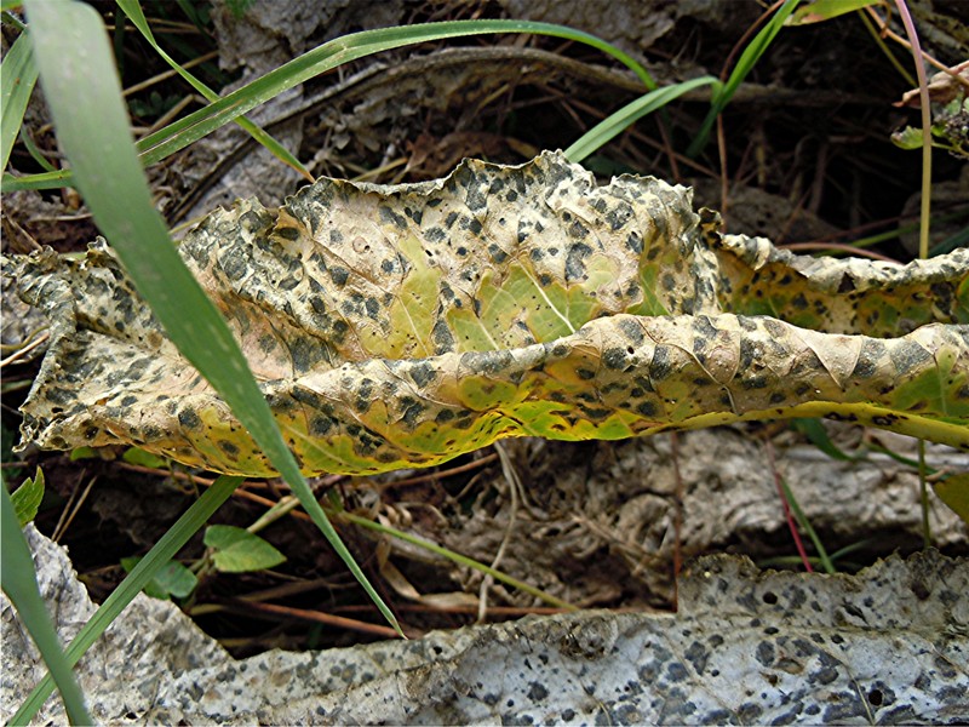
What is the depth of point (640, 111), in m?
0.455
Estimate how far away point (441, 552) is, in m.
0.418
